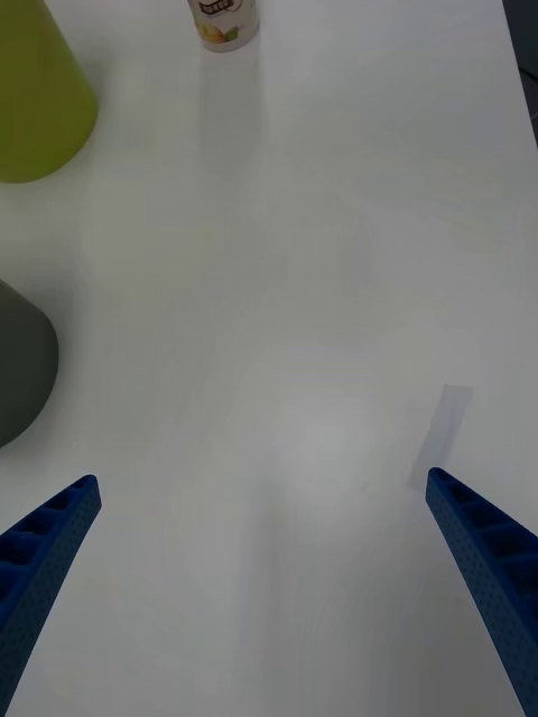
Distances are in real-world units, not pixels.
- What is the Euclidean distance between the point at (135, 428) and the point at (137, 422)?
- 0.005 m.
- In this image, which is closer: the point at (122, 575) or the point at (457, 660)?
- The point at (457, 660).
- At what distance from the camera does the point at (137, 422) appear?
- 0.382 m.
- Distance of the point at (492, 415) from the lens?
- 0.325 m.
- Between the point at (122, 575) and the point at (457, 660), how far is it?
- 0.244 m.
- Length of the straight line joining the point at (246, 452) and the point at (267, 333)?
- 0.103 m.
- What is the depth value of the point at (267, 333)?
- 0.383 m.
